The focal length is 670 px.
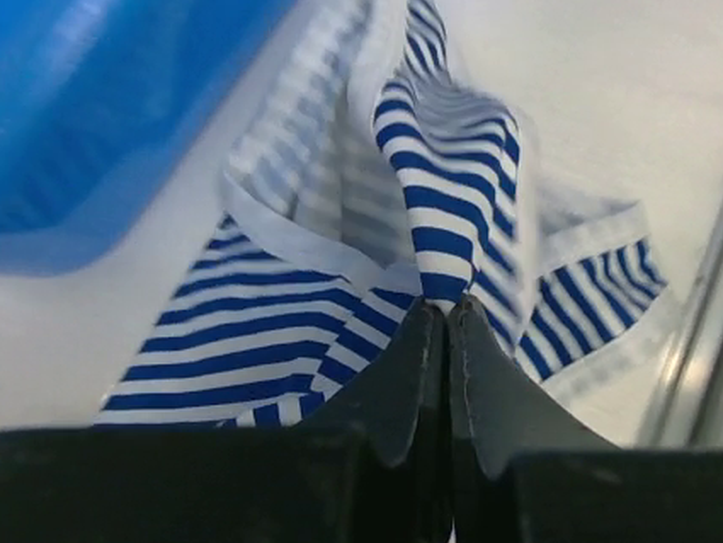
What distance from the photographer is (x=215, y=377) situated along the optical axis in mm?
226

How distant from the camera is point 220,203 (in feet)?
0.854

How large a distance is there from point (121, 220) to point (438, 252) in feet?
0.437

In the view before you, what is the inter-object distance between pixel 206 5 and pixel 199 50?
19 millimetres

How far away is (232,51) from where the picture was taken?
0.224m

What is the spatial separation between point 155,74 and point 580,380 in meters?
0.168

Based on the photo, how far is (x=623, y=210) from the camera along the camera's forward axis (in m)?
0.253

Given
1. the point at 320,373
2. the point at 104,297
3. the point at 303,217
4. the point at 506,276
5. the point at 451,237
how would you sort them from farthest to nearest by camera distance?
the point at 104,297
the point at 303,217
the point at 320,373
the point at 506,276
the point at 451,237

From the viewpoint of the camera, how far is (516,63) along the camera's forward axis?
27.0cm

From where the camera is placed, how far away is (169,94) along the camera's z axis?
198 millimetres

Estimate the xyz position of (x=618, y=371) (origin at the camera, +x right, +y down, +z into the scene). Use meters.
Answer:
(0.095, 0.037, 0.239)

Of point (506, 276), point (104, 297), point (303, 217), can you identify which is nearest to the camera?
point (506, 276)

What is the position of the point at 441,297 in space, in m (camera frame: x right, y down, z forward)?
(0.017, 0.005, 0.140)

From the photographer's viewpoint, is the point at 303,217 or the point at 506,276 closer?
the point at 506,276

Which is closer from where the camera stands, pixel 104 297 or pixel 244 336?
pixel 244 336

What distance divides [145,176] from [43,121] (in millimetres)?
94

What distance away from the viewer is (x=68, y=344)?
0.251 m

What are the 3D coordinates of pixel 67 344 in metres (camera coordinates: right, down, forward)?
(-0.104, 0.026, 0.251)

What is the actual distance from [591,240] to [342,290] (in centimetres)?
9.6

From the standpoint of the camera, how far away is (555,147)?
0.262m

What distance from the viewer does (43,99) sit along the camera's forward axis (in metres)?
0.135

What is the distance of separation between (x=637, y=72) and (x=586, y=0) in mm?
40

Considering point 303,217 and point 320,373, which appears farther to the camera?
point 303,217
